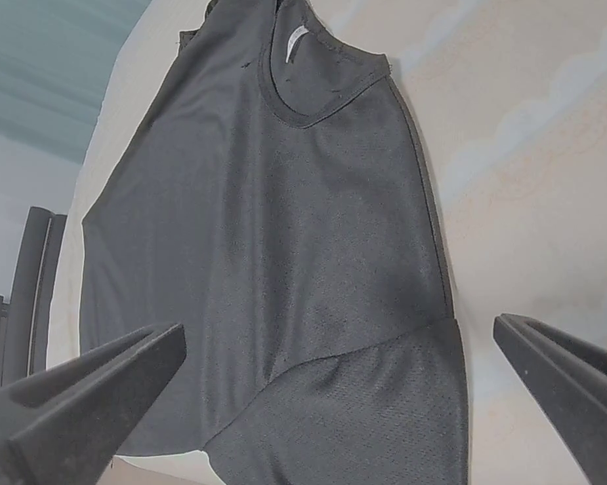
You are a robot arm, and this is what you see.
Is it the spot at x=529, y=21 or the spot at x=374, y=63 that's farther from the camera?
=> the spot at x=374, y=63
Would you say the spot at x=156, y=60 is behind the spot at x=510, y=400, depth-wise, from the camera's view?
=> yes
Could you estimate how far the spot at x=377, y=213 is from the camera? (in mm) A rough figure will do.
=> 155 mm
Range to the spot at x=252, y=466? (in mm) A rough figure will do.
=> 181 mm
What distance separates the spot at x=342, y=181 from the camera? (in mm) A rough figure will do.
=> 173 mm
Can you measure the spot at x=529, y=21 to the spot at x=342, y=181? (in mm) A rough figure will do.
=> 121 mm
